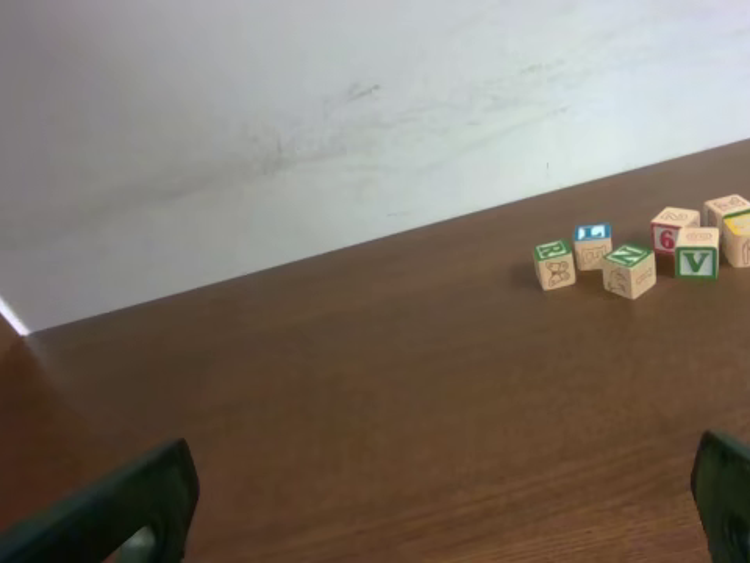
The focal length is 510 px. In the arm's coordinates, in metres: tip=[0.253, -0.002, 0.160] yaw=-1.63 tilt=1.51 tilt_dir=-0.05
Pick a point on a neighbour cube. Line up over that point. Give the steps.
Neighbour cube: pixel (628, 263)
Spot straight below the gripper: below the picture
Offset right in the picture ≈ 0.111 m
Offset up in the picture ≈ 0.283 m
Picture right, in the arm's axes = (cos(yaw), sin(yaw)) = (cos(-1.63), sin(-1.63)) = (-0.059, -0.998)
Picture up, in the arm's axes = (-sin(yaw), cos(yaw)) = (0.998, -0.059)
Move = offset right × picture right + offset up × picture up = 0.111 × (-0.059, -0.998) + 0.283 × (0.998, -0.059) = (0.276, -0.127) m
Goal = tip + move = (0.253, -0.002) + (0.276, -0.127) = (0.529, -0.129) m
Length of the move = √(0.276² + (-0.127)²) = 0.304 m
Already lined up (within 0.02 m)? 0.304 ≥ 0.02, so no
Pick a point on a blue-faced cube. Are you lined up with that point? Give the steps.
Blue-faced cube: pixel (594, 244)
Spot straight below the gripper: below the picture
Offset right in the picture ≈ 0.097 m
Offset up in the picture ≈ 0.330 m
Picture right, in the arm's axes = (cos(yaw), sin(yaw)) = (cos(-1.63), sin(-1.63)) = (-0.059, -0.998)
Picture up, in the arm's axes = (-sin(yaw), cos(yaw)) = (0.998, -0.059)
Move = offset right × picture right + offset up × picture up = 0.097 × (-0.059, -0.998) + 0.330 × (0.998, -0.059) = (0.324, -0.116) m
Goal = tip + move = (0.253, -0.002) + (0.324, -0.116) = (0.577, -0.118) m
Length of the move = √(0.324² + (-0.116)²) = 0.344 m
Lined up (within 0.02 m)? 0.344 ≥ 0.02, so no
